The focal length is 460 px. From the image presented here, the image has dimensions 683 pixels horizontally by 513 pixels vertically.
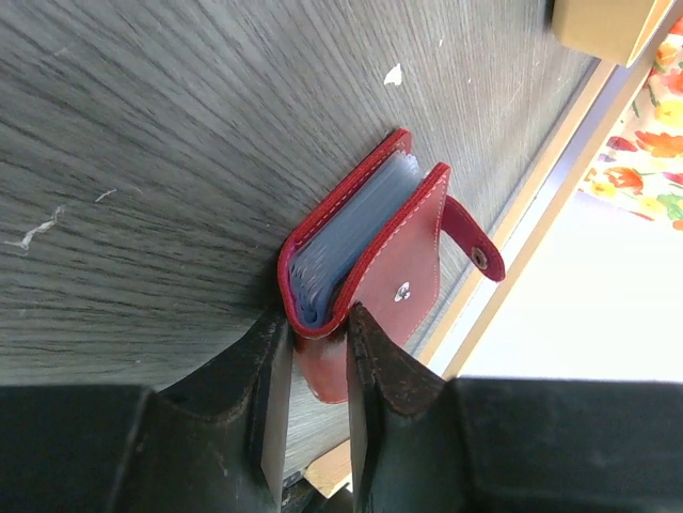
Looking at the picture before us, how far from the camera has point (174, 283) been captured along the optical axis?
4.08 inches

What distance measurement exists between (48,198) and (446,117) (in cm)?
15.8

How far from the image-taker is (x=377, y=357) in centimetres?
9.7

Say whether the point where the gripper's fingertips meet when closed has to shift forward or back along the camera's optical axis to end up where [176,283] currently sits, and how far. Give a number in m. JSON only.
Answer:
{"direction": "back", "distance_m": 0.044}

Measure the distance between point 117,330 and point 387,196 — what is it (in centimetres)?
8.7

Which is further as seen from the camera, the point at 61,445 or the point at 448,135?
the point at 448,135

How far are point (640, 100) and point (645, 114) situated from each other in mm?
16

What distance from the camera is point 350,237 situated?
136 millimetres

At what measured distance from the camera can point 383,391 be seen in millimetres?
77

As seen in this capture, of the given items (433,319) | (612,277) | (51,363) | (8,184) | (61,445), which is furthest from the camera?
(612,277)

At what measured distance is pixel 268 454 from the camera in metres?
0.078

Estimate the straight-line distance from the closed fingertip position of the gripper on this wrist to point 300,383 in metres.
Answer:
0.078

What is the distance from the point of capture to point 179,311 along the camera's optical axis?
0.364 feet

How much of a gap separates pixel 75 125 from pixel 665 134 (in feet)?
1.643

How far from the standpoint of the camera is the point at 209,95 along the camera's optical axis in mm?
85

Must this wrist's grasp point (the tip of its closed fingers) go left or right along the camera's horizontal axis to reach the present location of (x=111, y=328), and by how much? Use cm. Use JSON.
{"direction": "left", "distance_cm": 4.0}

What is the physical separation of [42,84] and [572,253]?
661 mm

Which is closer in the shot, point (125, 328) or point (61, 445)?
point (61, 445)

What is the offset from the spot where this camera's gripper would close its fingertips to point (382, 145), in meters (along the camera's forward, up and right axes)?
(0.003, 0.055, 0.022)

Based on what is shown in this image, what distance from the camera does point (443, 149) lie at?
0.208 meters

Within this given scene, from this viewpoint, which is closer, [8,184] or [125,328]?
[8,184]

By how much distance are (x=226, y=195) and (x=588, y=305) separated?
61.5cm

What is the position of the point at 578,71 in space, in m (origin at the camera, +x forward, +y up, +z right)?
(0.388, 0.154, 0.197)

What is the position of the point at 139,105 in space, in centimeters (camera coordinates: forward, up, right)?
(7.4, 2.5, -3.3)

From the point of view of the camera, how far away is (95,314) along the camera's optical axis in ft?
0.291

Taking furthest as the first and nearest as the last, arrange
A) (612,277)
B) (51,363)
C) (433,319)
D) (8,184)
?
(612,277) > (433,319) > (51,363) > (8,184)

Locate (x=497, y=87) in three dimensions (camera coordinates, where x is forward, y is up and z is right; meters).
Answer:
(0.227, 0.082, 0.076)
